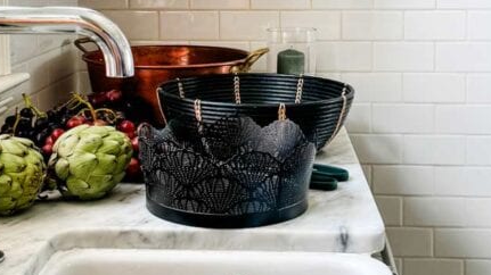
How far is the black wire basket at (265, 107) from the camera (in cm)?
152.0
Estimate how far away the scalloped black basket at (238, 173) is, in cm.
118.8
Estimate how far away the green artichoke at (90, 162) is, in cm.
130.1
